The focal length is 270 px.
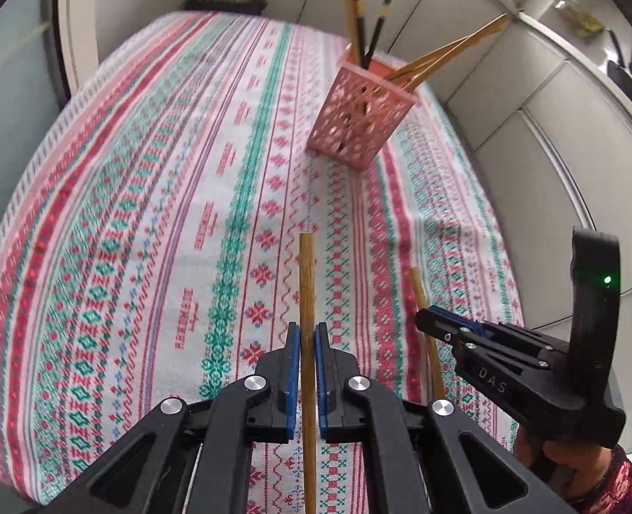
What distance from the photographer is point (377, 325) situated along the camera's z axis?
231 millimetres

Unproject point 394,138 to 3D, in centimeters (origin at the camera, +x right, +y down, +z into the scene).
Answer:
(11.6, -17.7, 36.2)

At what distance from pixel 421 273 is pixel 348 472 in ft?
0.681

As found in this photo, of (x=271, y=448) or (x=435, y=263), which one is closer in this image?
(x=271, y=448)

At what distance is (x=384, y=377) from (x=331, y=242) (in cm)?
13.1

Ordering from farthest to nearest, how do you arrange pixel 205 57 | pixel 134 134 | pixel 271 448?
1. pixel 205 57
2. pixel 134 134
3. pixel 271 448

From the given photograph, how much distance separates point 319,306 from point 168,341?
0.124 metres

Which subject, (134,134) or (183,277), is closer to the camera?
(183,277)

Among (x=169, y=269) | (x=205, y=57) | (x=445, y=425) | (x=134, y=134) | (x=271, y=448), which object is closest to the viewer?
(x=445, y=425)

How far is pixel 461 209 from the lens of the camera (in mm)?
349

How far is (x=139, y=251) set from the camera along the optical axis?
0.184 metres

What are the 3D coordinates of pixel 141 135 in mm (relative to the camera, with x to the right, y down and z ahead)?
(-187, -134, 224)

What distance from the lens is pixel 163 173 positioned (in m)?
0.218

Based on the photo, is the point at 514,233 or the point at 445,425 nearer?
the point at 445,425

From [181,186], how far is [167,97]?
152 mm

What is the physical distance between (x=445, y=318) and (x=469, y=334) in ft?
0.096

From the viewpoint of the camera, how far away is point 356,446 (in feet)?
0.585

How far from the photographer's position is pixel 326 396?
77 millimetres

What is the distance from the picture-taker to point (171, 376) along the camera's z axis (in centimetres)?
15.8

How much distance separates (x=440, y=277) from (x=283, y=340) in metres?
0.189

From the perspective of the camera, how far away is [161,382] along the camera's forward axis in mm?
153

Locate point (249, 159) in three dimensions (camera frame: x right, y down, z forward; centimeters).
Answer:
(-6.7, -10.0, 25.7)

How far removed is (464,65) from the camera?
882 millimetres
